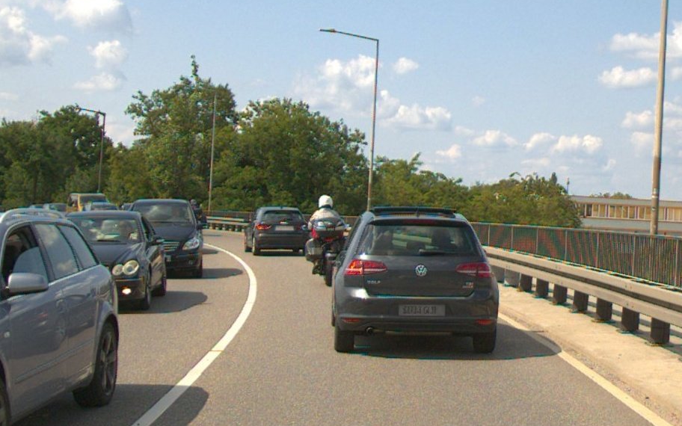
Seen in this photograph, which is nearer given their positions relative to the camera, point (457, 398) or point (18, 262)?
point (18, 262)

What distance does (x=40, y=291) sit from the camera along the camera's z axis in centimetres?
765

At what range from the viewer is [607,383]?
10.7 meters

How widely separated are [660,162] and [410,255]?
41.3 ft

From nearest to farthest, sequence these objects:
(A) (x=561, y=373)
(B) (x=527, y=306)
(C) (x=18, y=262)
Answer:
(C) (x=18, y=262) → (A) (x=561, y=373) → (B) (x=527, y=306)

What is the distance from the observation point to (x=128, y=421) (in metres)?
8.85

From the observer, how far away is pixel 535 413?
30.2ft

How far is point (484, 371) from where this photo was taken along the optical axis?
38.0ft

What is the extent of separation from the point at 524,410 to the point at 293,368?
3.18m

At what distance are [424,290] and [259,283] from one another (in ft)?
41.4

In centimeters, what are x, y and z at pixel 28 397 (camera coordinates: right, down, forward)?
(-188, 107, 755)

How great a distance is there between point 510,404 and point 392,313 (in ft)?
7.75

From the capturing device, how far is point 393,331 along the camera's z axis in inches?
461

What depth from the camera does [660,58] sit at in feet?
75.0

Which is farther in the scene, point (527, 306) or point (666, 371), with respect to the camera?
point (527, 306)

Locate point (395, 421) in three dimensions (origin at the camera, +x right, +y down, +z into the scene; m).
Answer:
(0.40, 1.45, 8.83)

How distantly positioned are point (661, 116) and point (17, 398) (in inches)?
709

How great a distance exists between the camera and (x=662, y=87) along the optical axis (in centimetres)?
2296

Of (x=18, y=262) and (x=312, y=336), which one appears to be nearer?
(x=18, y=262)

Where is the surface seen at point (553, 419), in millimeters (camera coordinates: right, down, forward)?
(1583, 1470, 8911)

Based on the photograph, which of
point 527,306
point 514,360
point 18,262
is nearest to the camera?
point 18,262

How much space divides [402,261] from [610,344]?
2850mm

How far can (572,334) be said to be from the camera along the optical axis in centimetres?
1417
